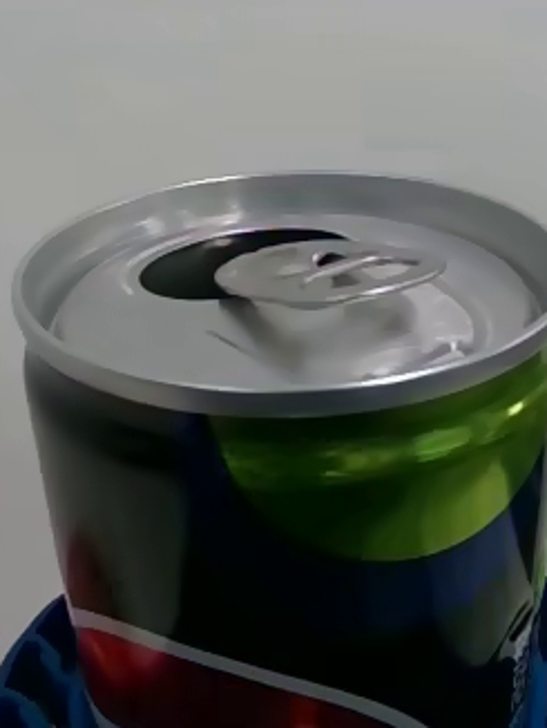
Who's closer to the camera, the surface at (494, 27) or the surface at (5, 255)?
A) the surface at (5, 255)
B) the surface at (494, 27)
-> A) the surface at (5, 255)
how far away is the surface at (152, 97) from the camera in this shot
A) 43 cm
B) 20 cm
C) 13 cm
D) 29 cm
-> D) 29 cm
Please give distance of the surface at (5, 255) from the surface at (505, 144).
A) 9 cm
B) 4 cm
C) 20 cm
D) 43 cm
-> C) 20 cm
Estimate the distance between the camera and the surface at (505, 144).
A) 12 cm
B) 21 cm
C) 35 cm
-> C) 35 cm
Could you work out the distance between the surface at (494, 27) and the surface at (519, 152)?
A) 5 cm
B) 12 cm
C) 3 cm
D) 8 cm
-> A) 5 cm
Camera-to-surface at (336, 16) range?
A) 17 cm
B) 9 cm
C) 31 cm
-> C) 31 cm
I'd like the distance from the camera to the surface at (315, 72).
A) 18 cm
B) 31 cm
-> B) 31 cm
